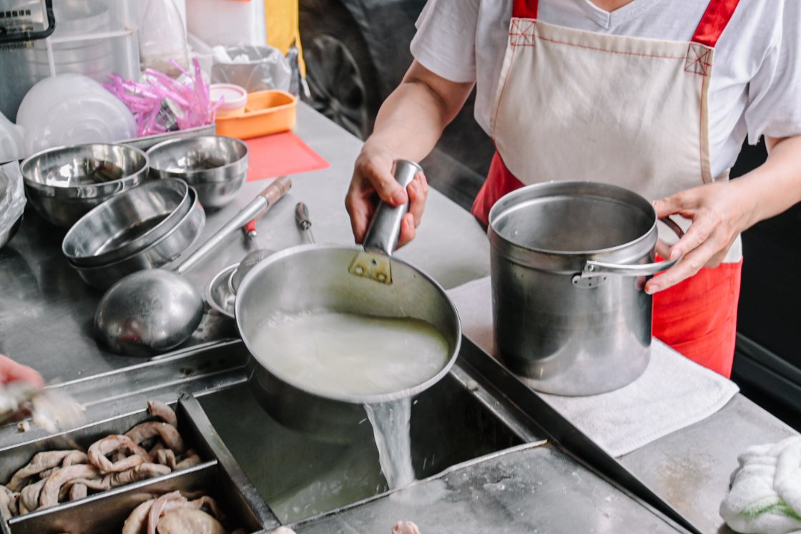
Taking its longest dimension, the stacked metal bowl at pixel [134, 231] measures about 0.2 metres.
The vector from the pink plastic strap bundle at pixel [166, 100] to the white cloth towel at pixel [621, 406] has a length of 1.0 metres.
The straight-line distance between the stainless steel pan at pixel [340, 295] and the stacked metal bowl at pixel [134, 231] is 0.4 metres.
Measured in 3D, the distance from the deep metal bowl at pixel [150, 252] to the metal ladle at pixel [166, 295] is 0.1 metres.
